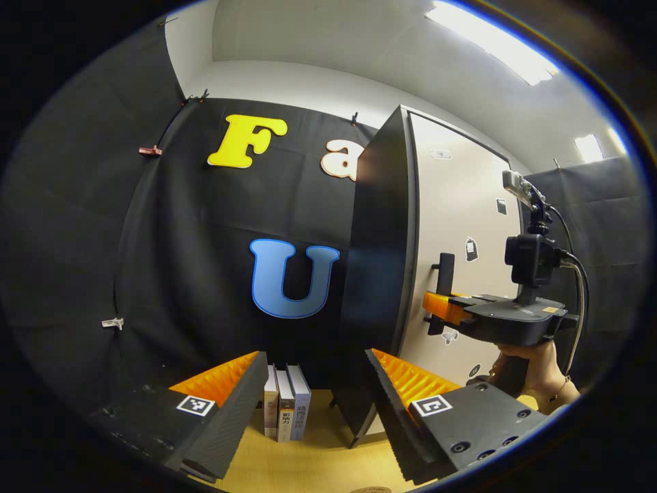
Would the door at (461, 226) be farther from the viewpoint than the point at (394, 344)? yes
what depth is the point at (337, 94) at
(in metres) approximately 1.061 metres
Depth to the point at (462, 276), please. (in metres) approximately 0.365 metres
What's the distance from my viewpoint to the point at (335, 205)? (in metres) approximately 0.814 metres
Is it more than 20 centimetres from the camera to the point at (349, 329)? yes
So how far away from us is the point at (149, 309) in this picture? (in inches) approximately 21.0 inches
